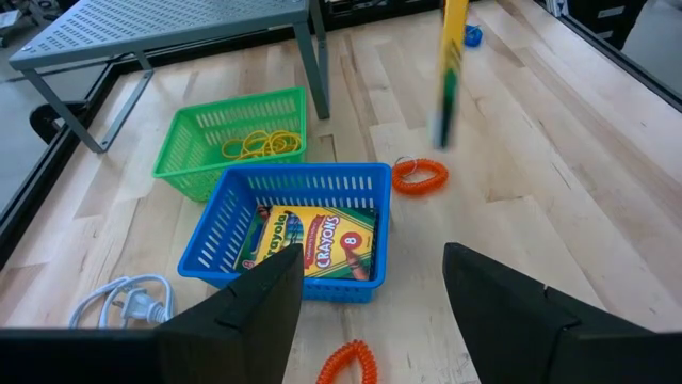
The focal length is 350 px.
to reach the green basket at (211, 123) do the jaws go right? No
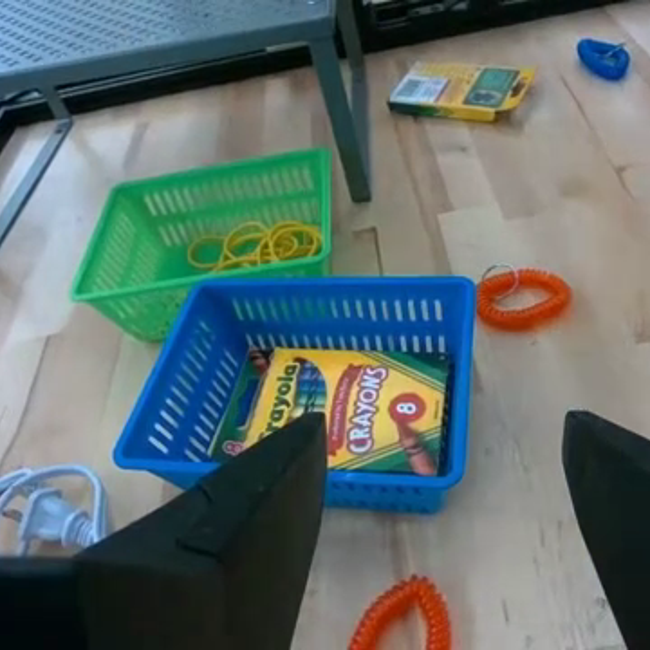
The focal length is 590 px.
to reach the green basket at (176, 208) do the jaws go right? No
